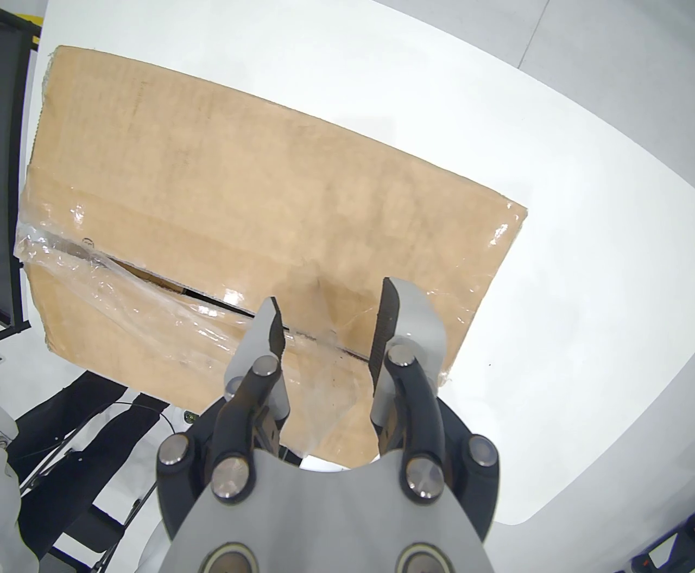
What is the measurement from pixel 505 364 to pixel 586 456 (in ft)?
0.796

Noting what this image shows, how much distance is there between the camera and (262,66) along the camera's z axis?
274 millimetres

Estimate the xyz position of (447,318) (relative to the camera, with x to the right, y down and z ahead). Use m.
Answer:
(0.079, 0.020, 0.178)

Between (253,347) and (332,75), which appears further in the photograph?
(332,75)

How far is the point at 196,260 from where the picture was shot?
0.587ft

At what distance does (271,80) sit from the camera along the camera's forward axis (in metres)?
0.277

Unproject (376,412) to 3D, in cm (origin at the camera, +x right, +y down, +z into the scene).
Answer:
(1.5, 4.3, 9.2)

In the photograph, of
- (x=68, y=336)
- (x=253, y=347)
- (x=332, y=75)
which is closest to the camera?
(x=253, y=347)

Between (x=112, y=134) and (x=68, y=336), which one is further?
(x=68, y=336)

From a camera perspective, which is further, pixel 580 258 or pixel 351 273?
pixel 580 258

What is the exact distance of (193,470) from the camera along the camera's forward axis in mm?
66

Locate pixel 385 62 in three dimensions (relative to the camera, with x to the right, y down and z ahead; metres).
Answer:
(0.056, -0.242, 0.258)

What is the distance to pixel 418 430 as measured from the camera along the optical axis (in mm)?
65

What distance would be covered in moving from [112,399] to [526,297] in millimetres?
1198

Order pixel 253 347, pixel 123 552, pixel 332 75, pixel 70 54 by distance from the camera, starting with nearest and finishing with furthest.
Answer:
pixel 253 347 → pixel 70 54 → pixel 332 75 → pixel 123 552

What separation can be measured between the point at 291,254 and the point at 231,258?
0.041 metres

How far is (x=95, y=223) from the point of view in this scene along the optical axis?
17.6 cm

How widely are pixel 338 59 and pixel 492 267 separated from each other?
270mm

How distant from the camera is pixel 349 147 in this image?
0.151 m

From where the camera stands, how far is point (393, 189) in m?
0.155

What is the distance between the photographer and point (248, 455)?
2.47 inches

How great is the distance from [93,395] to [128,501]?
92.7 cm

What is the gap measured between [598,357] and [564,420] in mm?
114
